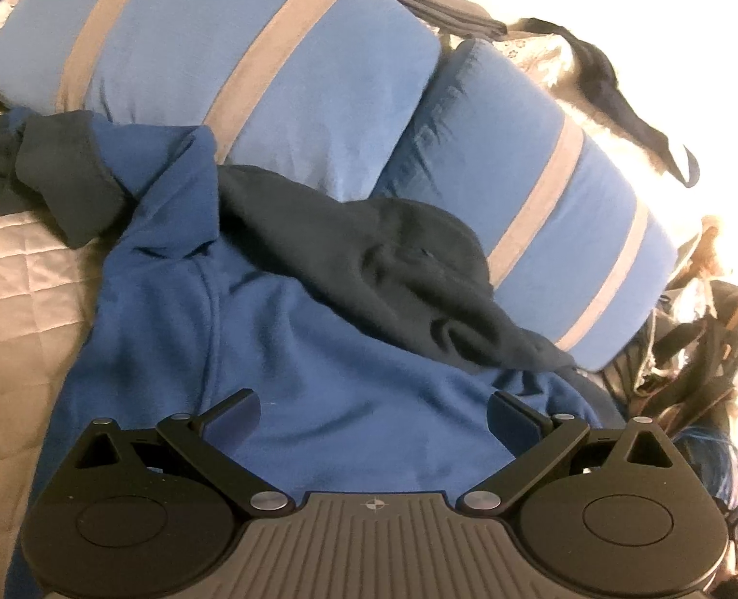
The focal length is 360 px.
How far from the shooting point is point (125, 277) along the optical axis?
0.213 m

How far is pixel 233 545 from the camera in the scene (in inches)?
1.80

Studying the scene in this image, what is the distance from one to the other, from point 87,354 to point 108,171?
13.4 centimetres

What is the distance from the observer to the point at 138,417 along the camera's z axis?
7.03 inches

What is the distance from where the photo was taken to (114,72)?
0.822 ft

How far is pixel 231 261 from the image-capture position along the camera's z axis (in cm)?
29.7

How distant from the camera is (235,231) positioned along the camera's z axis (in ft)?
1.004

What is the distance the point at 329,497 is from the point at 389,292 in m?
0.293

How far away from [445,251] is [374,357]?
142mm

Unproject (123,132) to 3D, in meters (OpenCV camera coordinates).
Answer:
(-0.199, -0.138, 0.217)

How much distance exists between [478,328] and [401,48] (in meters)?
0.335

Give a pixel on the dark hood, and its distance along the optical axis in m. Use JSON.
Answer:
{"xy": [399, 279], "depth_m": 0.351}

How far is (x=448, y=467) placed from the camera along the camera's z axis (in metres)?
0.278

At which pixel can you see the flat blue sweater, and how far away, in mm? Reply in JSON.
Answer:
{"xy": [327, 376], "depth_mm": 278}

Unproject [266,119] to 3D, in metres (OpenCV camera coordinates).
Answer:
(-0.107, -0.189, 0.332)

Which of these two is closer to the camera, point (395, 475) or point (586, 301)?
point (395, 475)

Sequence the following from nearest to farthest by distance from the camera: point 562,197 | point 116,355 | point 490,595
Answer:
1. point 490,595
2. point 116,355
3. point 562,197

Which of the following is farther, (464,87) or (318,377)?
(464,87)

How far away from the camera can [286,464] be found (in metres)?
0.216
